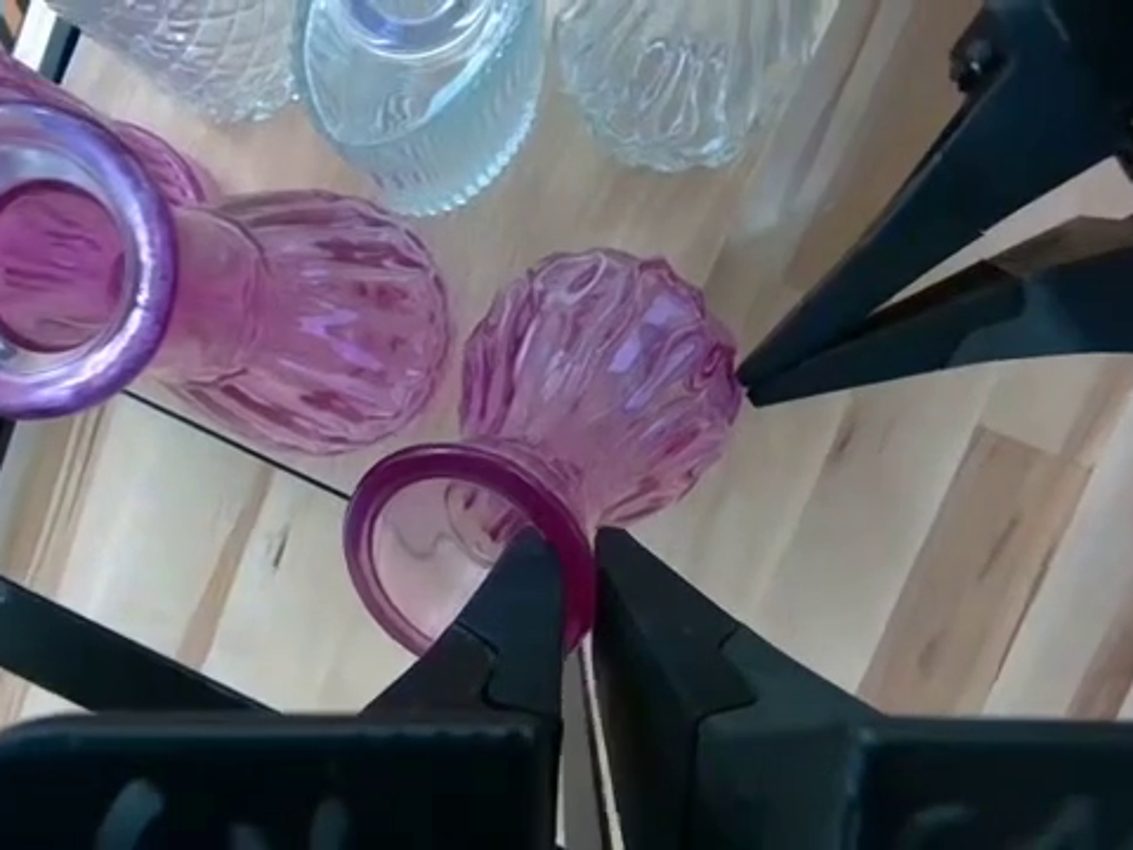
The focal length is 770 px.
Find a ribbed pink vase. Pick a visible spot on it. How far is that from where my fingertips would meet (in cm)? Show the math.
Where the fingertips would meet: at (583, 564), depth ≈ 11.0 cm
Ribbed pink vase: at (598, 388), depth ≈ 13.6 cm
Forward = object depth − fingertip depth = 13.6 − 11.0 = 2.6 cm
Right of the fingertips ≈ 0.5 cm
Down from the fingertips ≈ -2.7 cm
Straight-line distance = √(forward² + right² + down²) = √(2.6² + 0.5² + (-2.7)²) = 3.8 cm
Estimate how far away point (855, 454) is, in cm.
26.6
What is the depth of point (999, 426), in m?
0.263
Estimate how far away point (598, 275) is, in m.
0.148
